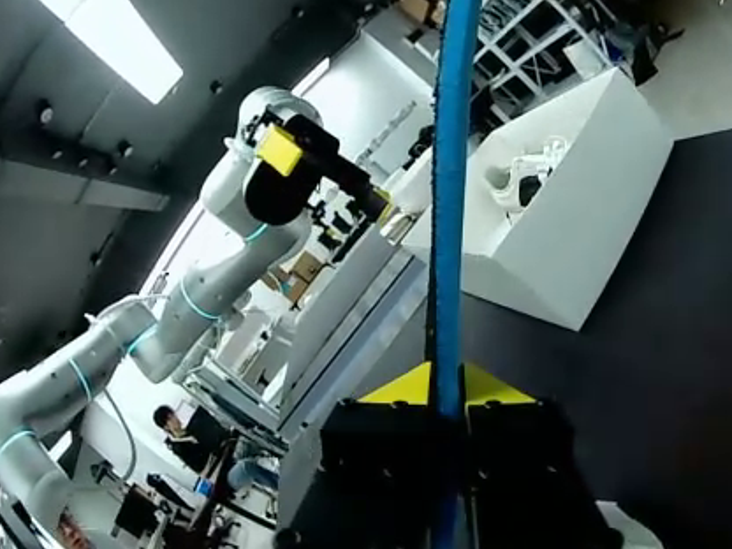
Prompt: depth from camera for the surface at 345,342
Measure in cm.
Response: 120.6 cm, roughly.

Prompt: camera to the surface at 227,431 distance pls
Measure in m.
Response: About 2.139 m from the camera.

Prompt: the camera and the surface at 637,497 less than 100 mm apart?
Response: no

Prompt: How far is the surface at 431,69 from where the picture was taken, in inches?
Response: It's 174.0 in away.

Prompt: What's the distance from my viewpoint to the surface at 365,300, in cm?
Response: Close to 135.3 cm.

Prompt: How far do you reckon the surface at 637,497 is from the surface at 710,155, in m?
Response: Best guess: 0.385 m.

